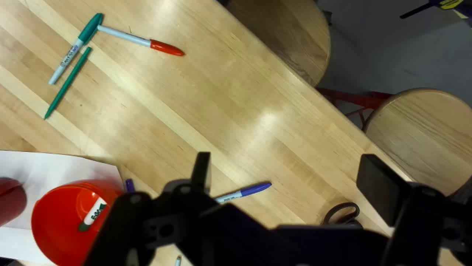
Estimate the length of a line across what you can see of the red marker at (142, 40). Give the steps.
Physical size ≈ 14.3 cm
Opposite edges: (97, 26), (185, 54)
Apparent size = √((185 - 97)² + (54 - 26)²) = 92 px
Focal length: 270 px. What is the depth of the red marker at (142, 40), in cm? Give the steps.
Distance from the camera = focal length · physical size / apparent size = 270 · 14.3 / 92 = 42.0 cm
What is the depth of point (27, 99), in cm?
45.3
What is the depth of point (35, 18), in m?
0.430
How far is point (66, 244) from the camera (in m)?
0.453
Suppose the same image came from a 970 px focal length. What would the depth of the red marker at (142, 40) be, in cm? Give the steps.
Distance from the camera = focal length · physical size / apparent size = 970 · 14.3 / 92 = 150.8 cm
